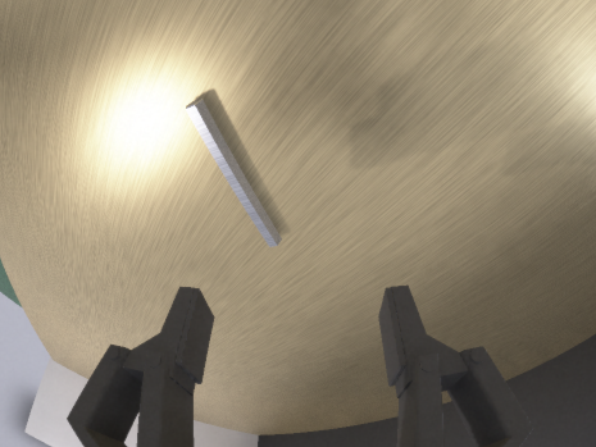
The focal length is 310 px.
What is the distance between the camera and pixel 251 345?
28.5 centimetres

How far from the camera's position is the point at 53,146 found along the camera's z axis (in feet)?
0.458

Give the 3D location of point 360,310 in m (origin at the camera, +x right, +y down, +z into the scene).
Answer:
(0.046, 0.066, 0.221)

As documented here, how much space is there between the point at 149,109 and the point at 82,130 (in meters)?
0.048

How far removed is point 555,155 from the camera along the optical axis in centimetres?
11.5

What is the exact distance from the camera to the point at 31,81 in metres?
0.110

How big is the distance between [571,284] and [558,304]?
0.111ft

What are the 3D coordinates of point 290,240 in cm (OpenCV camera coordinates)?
(-0.4, 0.9, 17.1)

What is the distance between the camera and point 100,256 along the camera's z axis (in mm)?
210

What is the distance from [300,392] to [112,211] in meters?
0.363

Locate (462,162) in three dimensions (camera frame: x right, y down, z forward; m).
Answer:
(0.075, -0.027, 0.126)

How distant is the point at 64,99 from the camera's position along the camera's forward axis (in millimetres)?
118

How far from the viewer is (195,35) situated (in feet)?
0.320

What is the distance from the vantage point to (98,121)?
127mm

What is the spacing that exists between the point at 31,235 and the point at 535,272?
0.421 m

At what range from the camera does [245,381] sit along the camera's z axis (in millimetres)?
385
